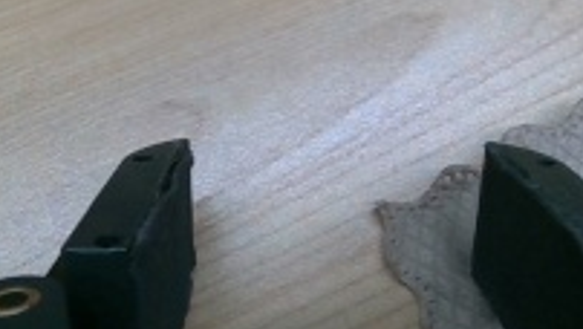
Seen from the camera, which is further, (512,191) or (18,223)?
(18,223)

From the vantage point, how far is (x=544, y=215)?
0.076m

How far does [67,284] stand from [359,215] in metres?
0.057

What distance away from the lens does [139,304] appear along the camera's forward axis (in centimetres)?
6.9

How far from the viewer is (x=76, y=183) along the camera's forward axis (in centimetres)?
11.3

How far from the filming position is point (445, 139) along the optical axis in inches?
4.66

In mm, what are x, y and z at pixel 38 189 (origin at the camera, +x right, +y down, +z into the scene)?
(-46, 4, 113)

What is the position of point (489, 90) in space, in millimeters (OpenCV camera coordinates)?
(38, -14, 122)

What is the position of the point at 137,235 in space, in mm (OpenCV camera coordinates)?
(-18, 8, 71)

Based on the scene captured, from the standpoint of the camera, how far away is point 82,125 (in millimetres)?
117

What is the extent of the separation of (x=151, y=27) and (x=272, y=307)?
0.060 meters

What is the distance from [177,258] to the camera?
8.4 centimetres

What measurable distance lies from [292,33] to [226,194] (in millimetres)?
36

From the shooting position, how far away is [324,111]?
0.393 feet

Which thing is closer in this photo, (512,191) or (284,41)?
(512,191)

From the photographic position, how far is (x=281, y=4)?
0.128 metres

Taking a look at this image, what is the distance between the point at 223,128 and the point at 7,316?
61 mm

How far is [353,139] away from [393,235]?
19 mm

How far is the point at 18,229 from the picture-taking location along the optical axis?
11.0cm

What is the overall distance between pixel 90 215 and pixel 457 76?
0.078 meters

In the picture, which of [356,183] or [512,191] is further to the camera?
[356,183]
